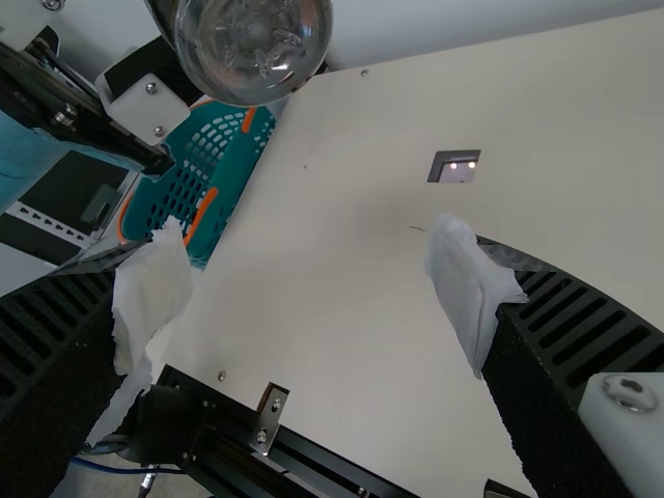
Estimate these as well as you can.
more distant: the point at (x=79, y=205) or the point at (x=479, y=22) = the point at (x=79, y=205)
measured depth of the point at (x=215, y=460) = 0.541 m
sensor-to-point at (x=102, y=168) distance = 1.181 m
d(the point at (x=102, y=168), the point at (x=79, y=205)) = 0.132 m
depth at the point at (x=618, y=125) = 0.441 m
spatial distance the point at (x=501, y=461) to the point at (x=479, y=22) = 0.595 m
